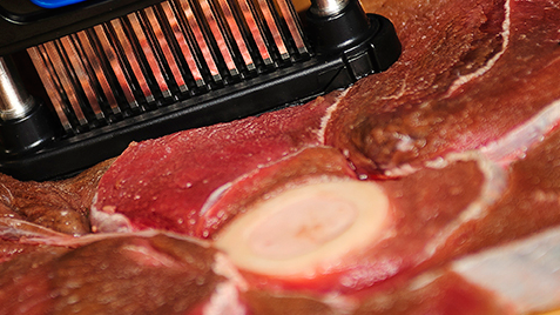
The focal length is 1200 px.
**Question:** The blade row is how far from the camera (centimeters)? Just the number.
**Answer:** 36.5

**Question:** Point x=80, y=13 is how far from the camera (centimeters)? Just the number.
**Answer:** 34.5

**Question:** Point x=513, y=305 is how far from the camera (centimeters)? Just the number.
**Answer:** 29.0

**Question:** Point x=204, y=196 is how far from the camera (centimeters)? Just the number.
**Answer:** 33.6

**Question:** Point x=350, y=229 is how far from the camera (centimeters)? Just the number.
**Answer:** 31.0

